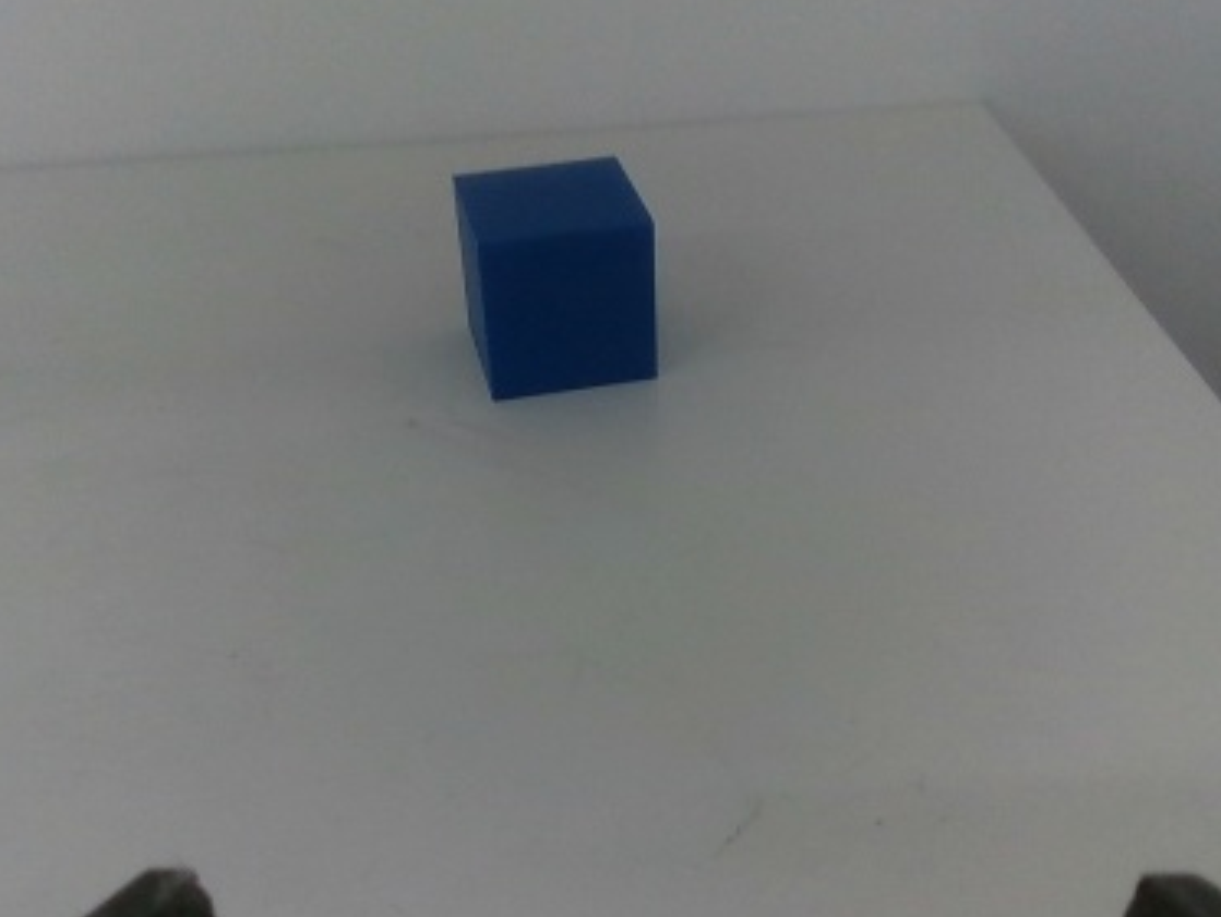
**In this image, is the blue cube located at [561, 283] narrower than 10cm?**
yes

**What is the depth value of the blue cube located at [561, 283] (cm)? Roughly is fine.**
about 43cm

